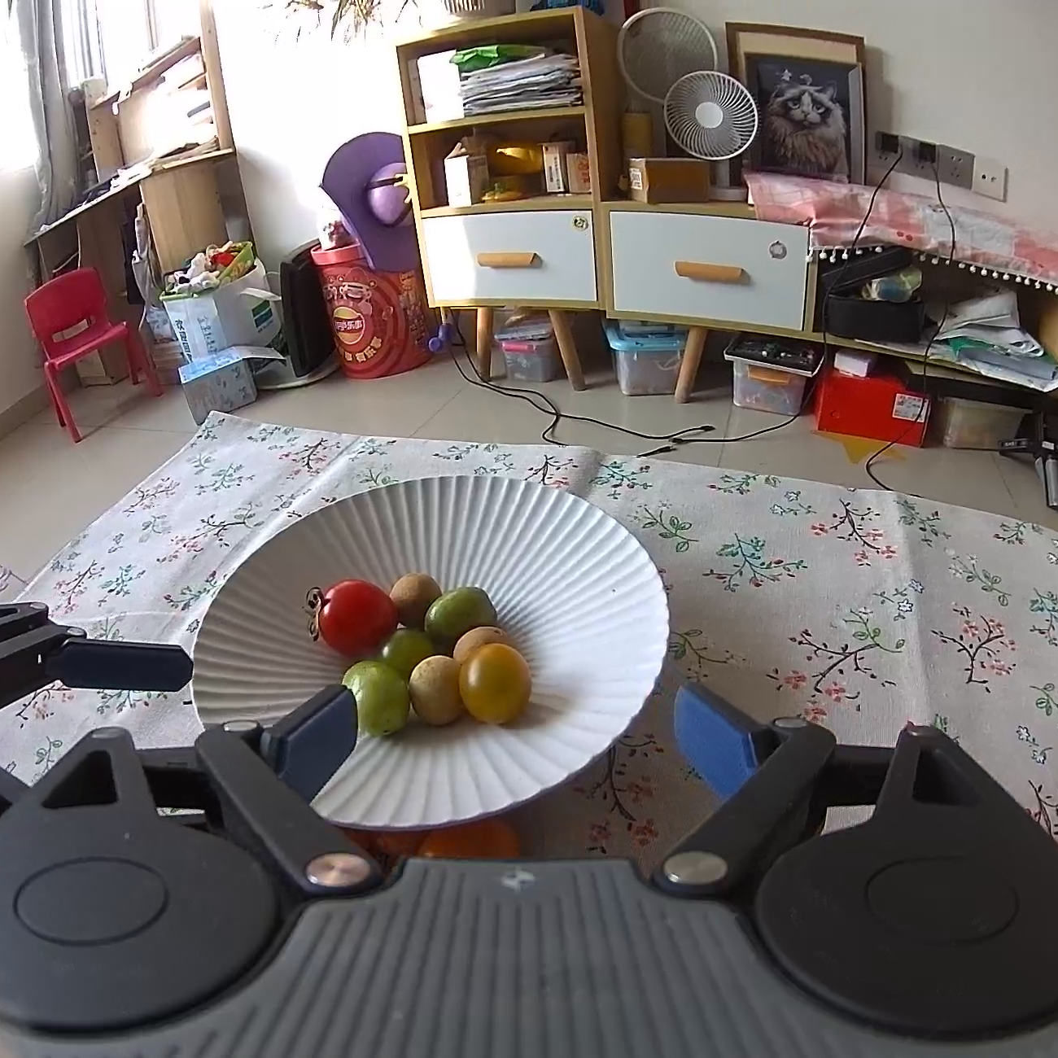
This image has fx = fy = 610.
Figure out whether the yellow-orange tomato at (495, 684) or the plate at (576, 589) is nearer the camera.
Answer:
The yellow-orange tomato
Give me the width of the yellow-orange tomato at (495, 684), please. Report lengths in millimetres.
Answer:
28 mm
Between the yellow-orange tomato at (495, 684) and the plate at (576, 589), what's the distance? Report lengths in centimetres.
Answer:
7.3 cm
